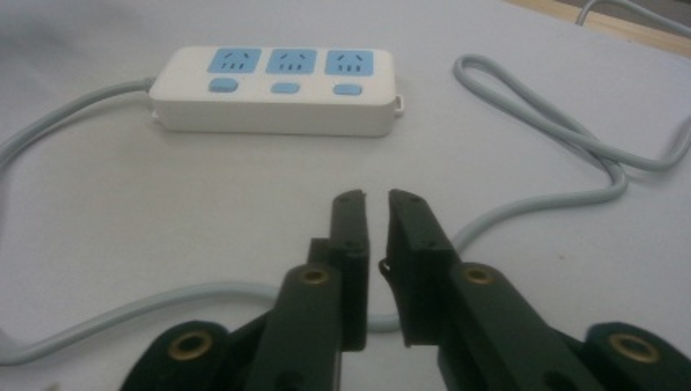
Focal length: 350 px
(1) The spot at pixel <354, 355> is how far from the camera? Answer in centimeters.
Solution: 16.0 centimeters.
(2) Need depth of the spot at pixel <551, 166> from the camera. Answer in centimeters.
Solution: 23.3 centimeters.
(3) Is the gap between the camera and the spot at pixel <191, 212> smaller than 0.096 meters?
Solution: No.
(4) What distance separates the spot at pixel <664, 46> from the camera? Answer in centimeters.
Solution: 33.5 centimeters.
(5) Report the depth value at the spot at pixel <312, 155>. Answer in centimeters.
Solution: 23.8 centimeters.
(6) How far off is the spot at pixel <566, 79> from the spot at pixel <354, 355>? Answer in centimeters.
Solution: 28.5 centimeters.
